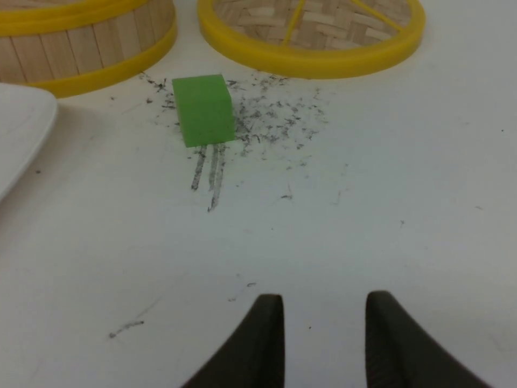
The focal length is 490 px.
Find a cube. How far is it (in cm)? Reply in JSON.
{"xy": [202, 95], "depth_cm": 32.6}
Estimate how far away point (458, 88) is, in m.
0.417
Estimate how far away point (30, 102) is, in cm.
33.2
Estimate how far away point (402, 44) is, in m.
0.436
